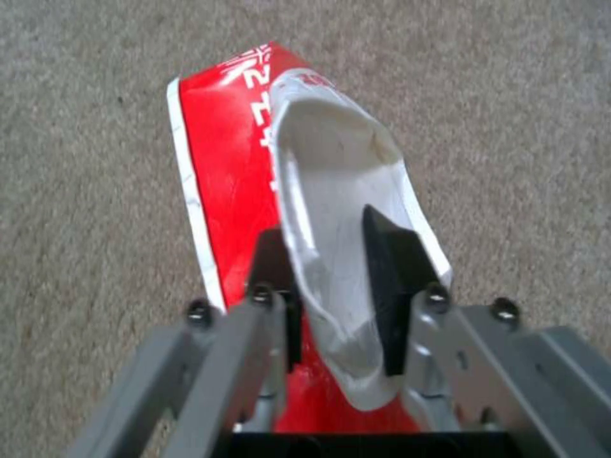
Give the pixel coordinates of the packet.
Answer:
(223, 159)

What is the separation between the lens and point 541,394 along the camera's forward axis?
55mm
